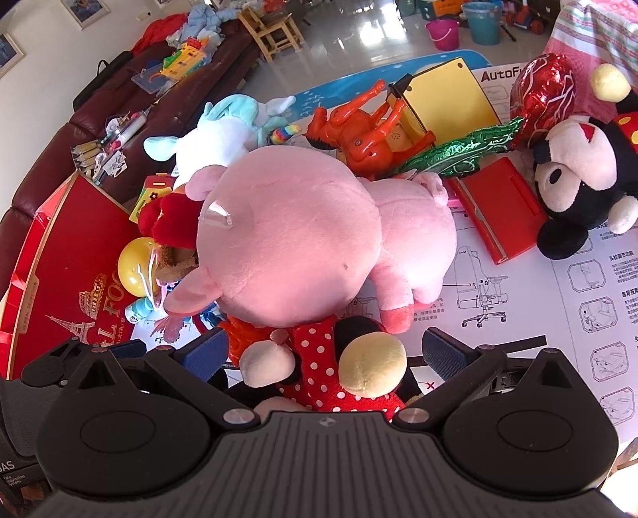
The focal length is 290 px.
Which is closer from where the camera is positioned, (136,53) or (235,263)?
(235,263)

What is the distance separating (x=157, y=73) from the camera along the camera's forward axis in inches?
67.01

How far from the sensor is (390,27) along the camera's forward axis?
6.163 feet

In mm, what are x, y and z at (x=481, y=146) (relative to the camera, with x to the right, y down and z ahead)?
(140, -102, 233)

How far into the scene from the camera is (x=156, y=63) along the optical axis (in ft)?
5.821

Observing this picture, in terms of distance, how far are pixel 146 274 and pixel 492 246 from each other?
0.459 meters

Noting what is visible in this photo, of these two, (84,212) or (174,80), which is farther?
(174,80)

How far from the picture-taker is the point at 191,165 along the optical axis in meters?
0.387

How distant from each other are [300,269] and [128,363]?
4.16 inches

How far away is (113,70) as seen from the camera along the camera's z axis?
157.4cm

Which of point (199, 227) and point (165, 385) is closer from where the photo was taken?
point (165, 385)

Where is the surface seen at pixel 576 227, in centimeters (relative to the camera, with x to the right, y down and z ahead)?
(22.2, -2.7, 19.7)

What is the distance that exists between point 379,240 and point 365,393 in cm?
9.0

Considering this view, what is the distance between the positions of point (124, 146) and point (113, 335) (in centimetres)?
140.7

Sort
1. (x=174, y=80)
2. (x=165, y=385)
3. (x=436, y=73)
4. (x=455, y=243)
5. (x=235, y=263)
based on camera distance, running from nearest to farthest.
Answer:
(x=165, y=385) → (x=235, y=263) → (x=455, y=243) → (x=436, y=73) → (x=174, y=80)

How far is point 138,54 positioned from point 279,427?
302.9cm

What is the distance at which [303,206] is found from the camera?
6.44 inches

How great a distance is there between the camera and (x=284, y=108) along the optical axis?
340 mm

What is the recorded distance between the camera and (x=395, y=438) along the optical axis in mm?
49

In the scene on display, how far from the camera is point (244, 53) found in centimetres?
202.8

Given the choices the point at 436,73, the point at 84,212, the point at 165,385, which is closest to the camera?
the point at 165,385

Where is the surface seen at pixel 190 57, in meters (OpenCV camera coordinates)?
(-0.986, -1.430, 1.608)

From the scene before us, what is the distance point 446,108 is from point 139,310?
51.3 cm
